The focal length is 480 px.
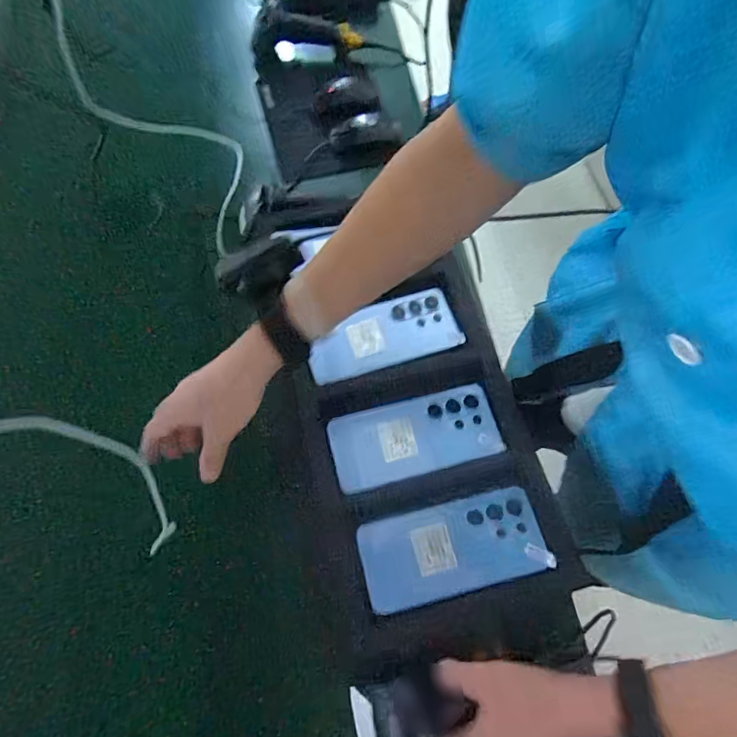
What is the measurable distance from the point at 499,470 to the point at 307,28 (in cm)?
77.6

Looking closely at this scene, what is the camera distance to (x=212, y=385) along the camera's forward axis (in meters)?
0.39

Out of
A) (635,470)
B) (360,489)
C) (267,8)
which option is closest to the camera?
(635,470)

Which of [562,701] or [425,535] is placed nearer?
[562,701]

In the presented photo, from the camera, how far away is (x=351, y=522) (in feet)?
1.51

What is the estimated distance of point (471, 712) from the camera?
1.241ft

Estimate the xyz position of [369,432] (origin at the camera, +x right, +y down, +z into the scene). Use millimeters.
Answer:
(1, 66, 495)

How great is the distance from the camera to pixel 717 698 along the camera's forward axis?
311 mm

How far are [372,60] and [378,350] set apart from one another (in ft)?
1.89

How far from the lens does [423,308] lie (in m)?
0.55

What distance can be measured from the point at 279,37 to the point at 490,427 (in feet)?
2.43

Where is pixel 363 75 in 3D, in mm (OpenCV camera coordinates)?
(-8, -486, 801)

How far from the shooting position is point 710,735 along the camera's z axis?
301mm

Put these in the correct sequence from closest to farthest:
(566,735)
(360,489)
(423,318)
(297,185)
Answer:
(566,735), (360,489), (423,318), (297,185)

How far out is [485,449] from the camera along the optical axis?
485mm

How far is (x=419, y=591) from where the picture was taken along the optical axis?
1.423ft

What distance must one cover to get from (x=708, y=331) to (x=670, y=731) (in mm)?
263

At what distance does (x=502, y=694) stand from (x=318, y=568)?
0.591 feet

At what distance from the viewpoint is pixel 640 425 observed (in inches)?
15.19

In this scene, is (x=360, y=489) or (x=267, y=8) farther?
(x=267, y=8)

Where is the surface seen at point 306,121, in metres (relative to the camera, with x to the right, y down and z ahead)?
(-0.095, -0.379, 0.744)

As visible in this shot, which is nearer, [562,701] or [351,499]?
[562,701]

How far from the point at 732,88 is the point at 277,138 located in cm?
63.2
